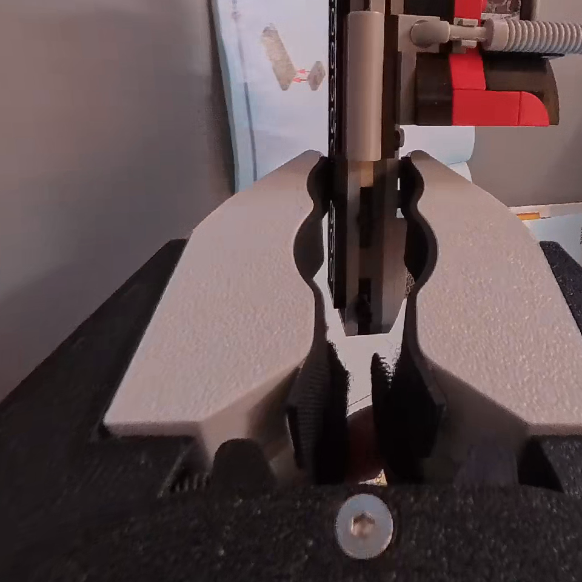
the surface at [93, 83] range from camera (cm): 15.2
less depth (the surface at [408, 362] vs the surface at [263, 37]): surface at [408, 362]
camera-to-surface at [62, 10] distance (cm): 14.2
the surface at [357, 219]–the surface at [408, 362] distance (cm): 5.1
